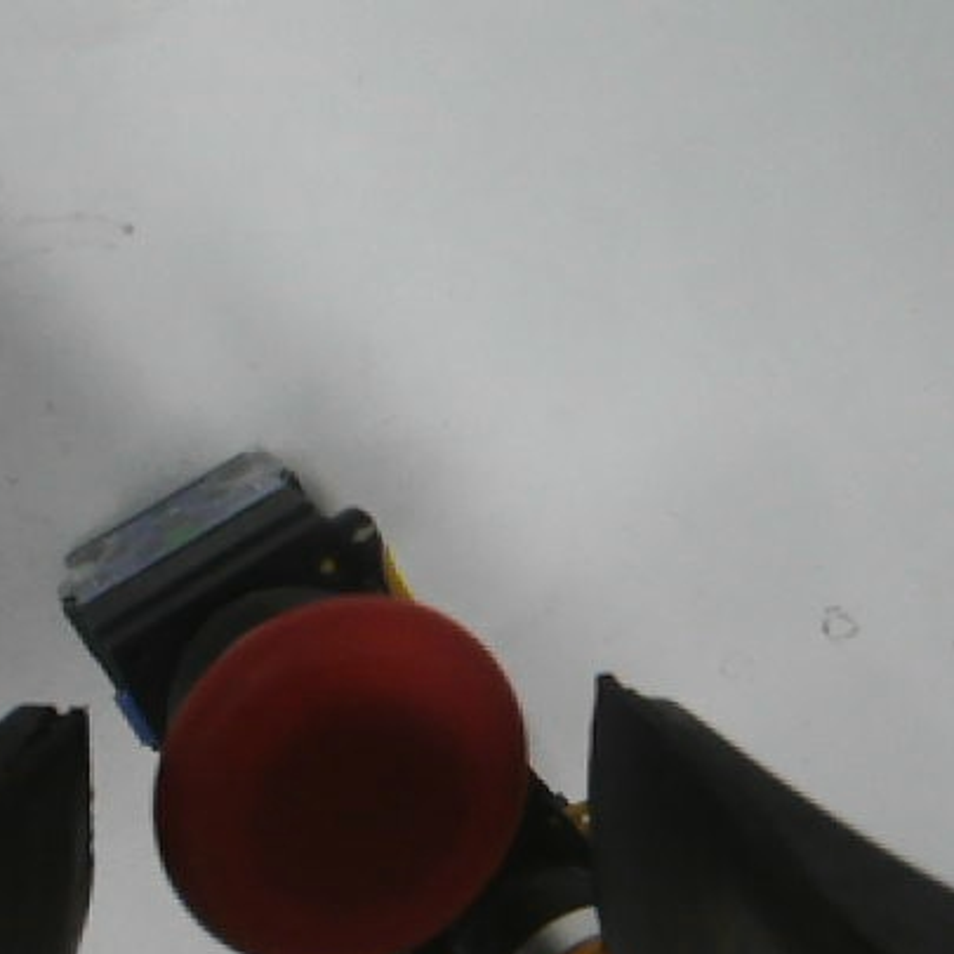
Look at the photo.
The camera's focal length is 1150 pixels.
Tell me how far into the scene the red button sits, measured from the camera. 11.1 cm.
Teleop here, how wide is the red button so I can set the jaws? 3.8 cm.
